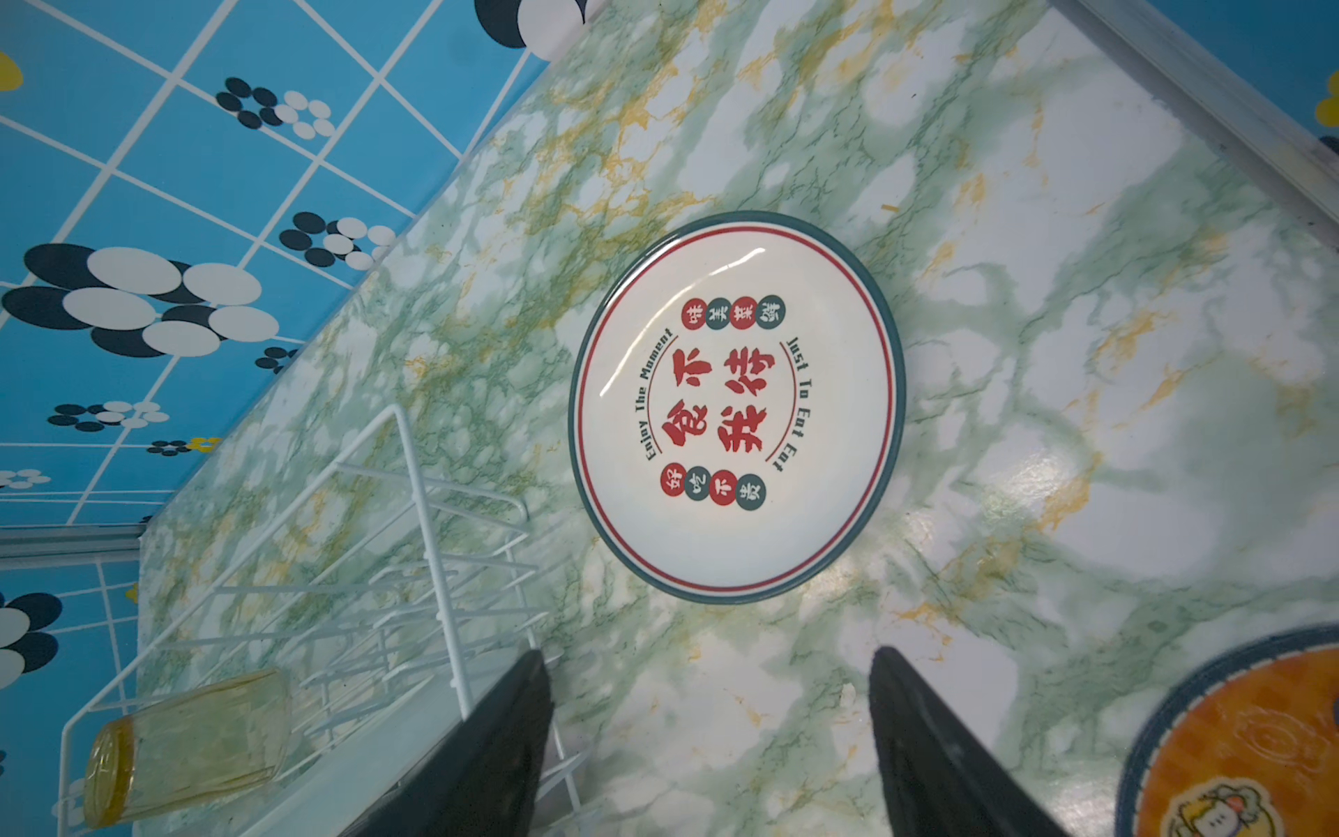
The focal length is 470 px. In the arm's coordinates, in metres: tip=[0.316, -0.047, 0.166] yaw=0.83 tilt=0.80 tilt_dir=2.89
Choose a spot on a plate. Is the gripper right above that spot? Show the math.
Plate: at (741, 376)
Going straight down, the gripper lands at: (840, 579)
Gap right in the image ≈ -0.046 m
Gap up in the image ≈ 0.101 m
Image right, in the arm's axes = (cos(yaw), sin(yaw)) = (cos(0.83), sin(0.83)) = (0.675, 0.738)
Image up, in the arm's axes = (-sin(yaw), cos(yaw)) = (-0.738, 0.675)
Move = gap right · image right + gap up · image up = -0.046 · (0.675, 0.738) + 0.101 · (-0.738, 0.675) = (-0.106, 0.034) m
New position = tip + move = (0.316, -0.047) + (-0.106, 0.034) = (0.210, -0.013) m
Distance to move = √((-0.106)² + 0.034²) = 0.111 m
Lined up (within 0.02 m)? 0.111 ≥ 0.02, so no
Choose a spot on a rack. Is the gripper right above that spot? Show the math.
Rack: at (411, 620)
Going straight down, the gripper lands at: (840, 579)
Gap right in the image ≈ -0.342 m
Gap up in the image ≈ -0.047 m
Image right, in the arm's axes = (cos(yaw), sin(yaw)) = (cos(0.83), sin(0.83)) = (0.675, 0.738)
Image up, in the arm's axes = (-sin(yaw), cos(yaw)) = (-0.738, 0.675)
Move = gap right · image right + gap up · image up = -0.342 · (0.675, 0.738) + (-0.047) · (-0.738, 0.675) = (-0.196, -0.284) m
New position = tip + move = (0.316, -0.047) + (-0.196, -0.284) = (0.120, -0.331) m
Distance to move = √((-0.196)² + (-0.284)²) = 0.345 m
Lined up (within 0.02 m)? 0.345 ≥ 0.02, so no
